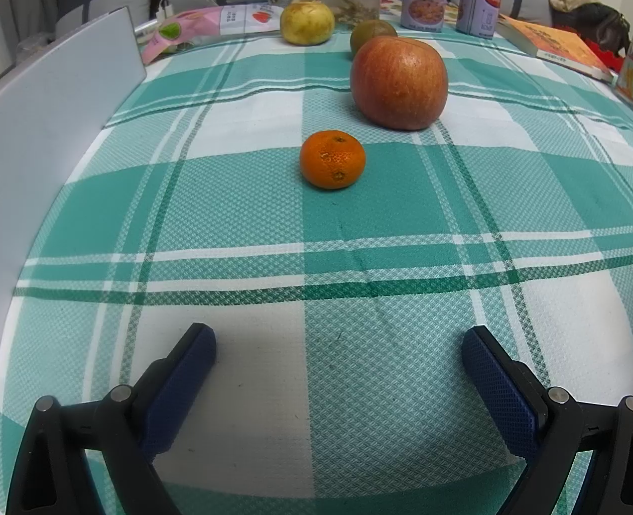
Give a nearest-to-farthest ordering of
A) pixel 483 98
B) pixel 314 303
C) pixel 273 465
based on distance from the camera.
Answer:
pixel 273 465
pixel 314 303
pixel 483 98

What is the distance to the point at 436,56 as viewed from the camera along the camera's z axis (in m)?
0.16

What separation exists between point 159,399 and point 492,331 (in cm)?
12.2

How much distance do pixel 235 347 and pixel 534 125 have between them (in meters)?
0.27

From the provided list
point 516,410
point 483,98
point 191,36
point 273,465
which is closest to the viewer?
point 516,410

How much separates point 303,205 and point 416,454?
0.401ft

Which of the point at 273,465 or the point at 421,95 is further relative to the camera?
the point at 421,95

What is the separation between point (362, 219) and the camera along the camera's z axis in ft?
0.48

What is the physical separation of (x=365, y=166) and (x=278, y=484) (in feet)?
0.52

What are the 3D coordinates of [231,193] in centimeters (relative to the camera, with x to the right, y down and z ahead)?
(-4.7, -3.4, 16.2)

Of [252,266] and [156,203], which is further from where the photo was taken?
[156,203]

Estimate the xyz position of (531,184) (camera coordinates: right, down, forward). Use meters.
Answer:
(0.134, -0.045, 0.156)

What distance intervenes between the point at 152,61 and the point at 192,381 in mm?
434

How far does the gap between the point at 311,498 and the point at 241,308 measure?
0.08 meters

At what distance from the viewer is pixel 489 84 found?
0.774 feet

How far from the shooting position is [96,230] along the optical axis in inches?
6.12

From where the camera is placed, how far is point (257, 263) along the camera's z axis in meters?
0.14

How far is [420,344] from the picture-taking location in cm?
11.1

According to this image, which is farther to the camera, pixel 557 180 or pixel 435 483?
pixel 557 180

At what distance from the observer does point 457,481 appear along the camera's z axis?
0.08 m

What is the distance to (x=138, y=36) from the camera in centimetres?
79.5

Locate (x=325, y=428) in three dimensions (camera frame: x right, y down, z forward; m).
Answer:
(0.002, 0.060, 0.097)

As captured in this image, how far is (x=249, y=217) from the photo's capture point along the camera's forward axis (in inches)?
5.99
